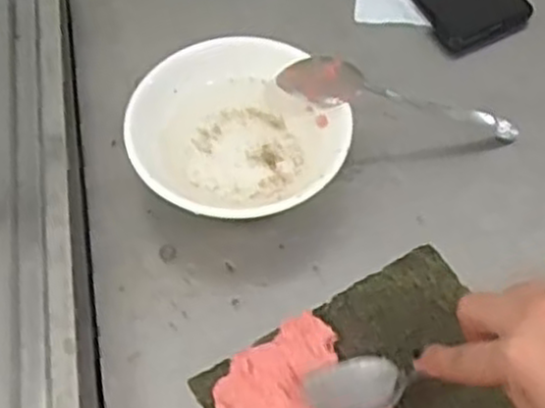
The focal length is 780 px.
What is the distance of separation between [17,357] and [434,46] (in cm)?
37.8

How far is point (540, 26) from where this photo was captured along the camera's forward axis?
0.609m

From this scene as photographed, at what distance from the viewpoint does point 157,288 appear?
497mm

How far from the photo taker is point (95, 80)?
23.25 inches

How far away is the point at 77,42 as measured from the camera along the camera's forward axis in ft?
2.012

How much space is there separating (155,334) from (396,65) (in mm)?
277

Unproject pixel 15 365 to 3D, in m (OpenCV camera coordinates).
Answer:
(-0.156, 0.098, 0.472)

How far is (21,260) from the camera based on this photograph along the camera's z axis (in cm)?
51.2

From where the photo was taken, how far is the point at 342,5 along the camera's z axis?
2.057ft

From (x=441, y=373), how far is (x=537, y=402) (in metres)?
0.059

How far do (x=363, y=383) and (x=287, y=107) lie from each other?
218 millimetres

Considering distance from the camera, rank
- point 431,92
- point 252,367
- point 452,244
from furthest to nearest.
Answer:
point 431,92 > point 452,244 > point 252,367

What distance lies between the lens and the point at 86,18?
63.0cm

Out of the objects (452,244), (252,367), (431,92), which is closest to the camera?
(252,367)

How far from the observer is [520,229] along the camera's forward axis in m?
0.521

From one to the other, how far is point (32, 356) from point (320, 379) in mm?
181

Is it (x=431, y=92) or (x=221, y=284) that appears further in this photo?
(x=431, y=92)

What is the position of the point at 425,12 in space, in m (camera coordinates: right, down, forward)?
(0.120, -0.151, 0.612)

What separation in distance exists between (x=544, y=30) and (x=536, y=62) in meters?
0.032

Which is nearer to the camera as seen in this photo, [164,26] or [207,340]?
[207,340]

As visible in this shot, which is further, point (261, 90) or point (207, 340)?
point (261, 90)

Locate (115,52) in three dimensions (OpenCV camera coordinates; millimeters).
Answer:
(-123, -119, 611)

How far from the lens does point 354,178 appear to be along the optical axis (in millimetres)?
531
